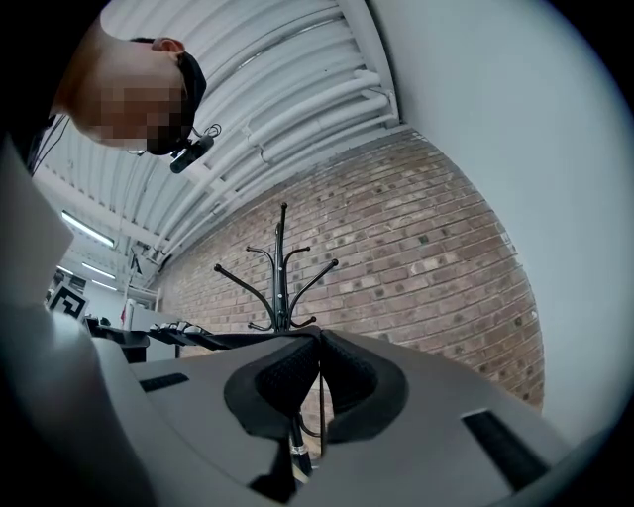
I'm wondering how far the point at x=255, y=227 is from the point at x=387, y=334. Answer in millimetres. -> 1147 millimetres
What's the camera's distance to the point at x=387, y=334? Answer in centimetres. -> 51.2 centimetres
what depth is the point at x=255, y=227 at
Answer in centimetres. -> 115.0 centimetres
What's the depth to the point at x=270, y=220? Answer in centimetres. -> 108.9 centimetres
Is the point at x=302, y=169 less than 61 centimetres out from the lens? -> No
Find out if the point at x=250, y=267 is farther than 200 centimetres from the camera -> No
